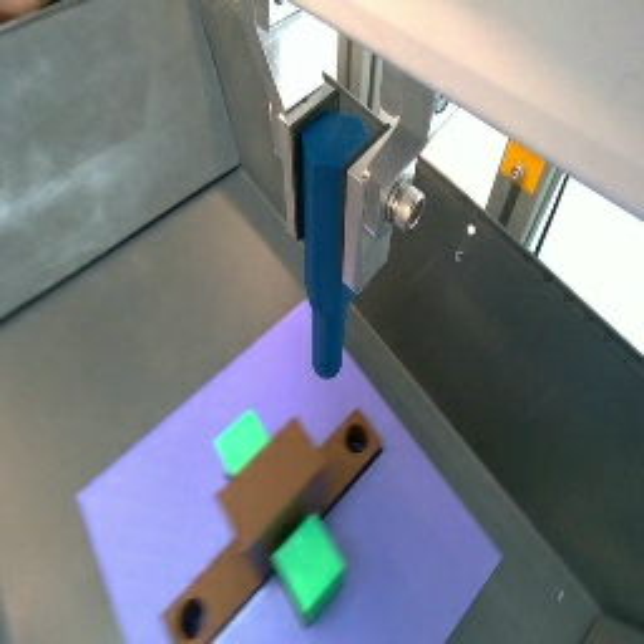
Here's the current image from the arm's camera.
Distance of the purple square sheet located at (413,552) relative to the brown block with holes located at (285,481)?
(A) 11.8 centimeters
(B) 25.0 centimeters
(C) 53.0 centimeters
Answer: (A) 11.8 centimeters
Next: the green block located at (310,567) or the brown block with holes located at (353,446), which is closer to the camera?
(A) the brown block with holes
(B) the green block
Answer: (B) the green block
